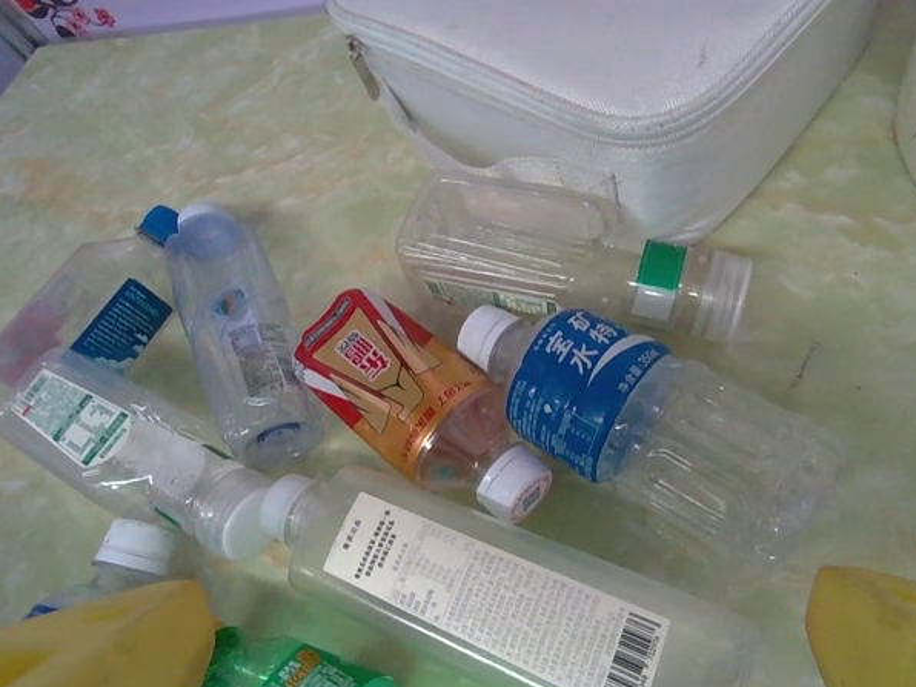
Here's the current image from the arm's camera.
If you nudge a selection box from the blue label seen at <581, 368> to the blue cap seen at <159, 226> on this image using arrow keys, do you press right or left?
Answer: left
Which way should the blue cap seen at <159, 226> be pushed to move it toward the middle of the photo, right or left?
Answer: right
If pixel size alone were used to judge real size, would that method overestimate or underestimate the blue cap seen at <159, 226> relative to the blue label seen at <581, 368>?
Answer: underestimate
